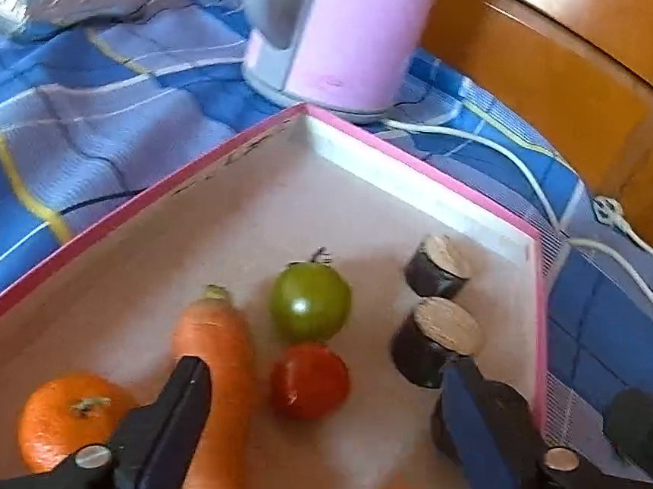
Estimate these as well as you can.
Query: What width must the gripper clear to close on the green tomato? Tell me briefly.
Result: Just about 33 millimetres.
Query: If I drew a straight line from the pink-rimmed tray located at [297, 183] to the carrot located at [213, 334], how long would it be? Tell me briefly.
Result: The distance is about 157 millimetres.
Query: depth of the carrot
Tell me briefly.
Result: 149 millimetres, roughly.
